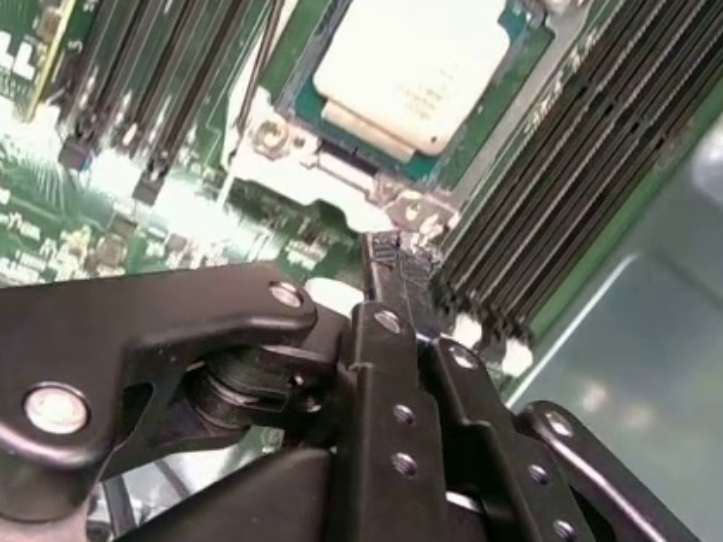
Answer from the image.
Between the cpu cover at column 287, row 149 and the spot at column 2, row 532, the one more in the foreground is the spot at column 2, row 532.
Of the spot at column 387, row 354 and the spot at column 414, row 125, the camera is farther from the spot at column 414, row 125.
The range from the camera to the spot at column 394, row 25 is 17.9 centimeters.
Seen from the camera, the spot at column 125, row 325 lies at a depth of 8.8 centimeters.
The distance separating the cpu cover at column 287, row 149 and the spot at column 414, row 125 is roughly 3.6 centimeters.
